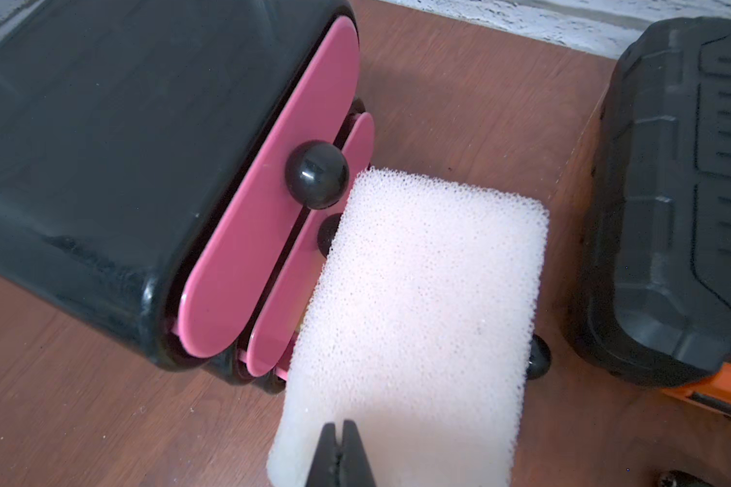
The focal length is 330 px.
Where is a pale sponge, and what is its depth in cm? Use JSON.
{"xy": [410, 355], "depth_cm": 11.1}
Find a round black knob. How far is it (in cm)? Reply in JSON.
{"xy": [316, 165], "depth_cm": 14.8}
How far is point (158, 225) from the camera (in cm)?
12.1
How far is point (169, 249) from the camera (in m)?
0.12
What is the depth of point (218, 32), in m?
0.17
